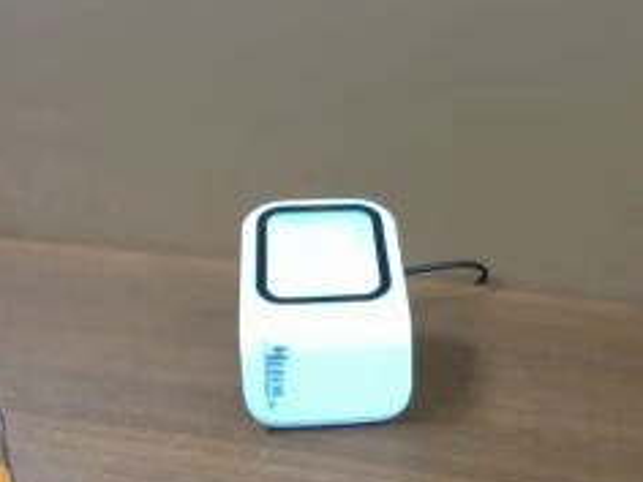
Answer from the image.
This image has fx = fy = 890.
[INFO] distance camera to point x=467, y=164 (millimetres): 617
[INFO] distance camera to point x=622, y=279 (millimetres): 609
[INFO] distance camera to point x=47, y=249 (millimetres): 741
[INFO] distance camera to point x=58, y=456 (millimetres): 465
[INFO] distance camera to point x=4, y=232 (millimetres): 773
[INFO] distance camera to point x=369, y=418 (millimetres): 473
